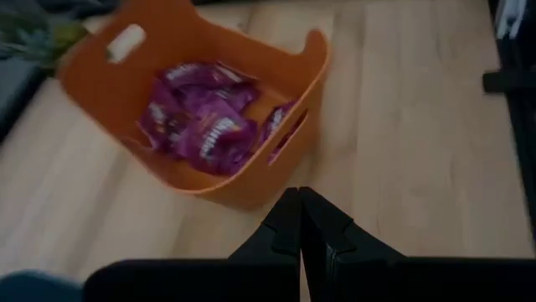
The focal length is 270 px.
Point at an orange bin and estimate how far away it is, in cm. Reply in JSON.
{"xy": [106, 86], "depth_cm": 34.0}
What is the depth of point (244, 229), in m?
0.294
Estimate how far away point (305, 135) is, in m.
0.270
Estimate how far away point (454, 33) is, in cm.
34.2
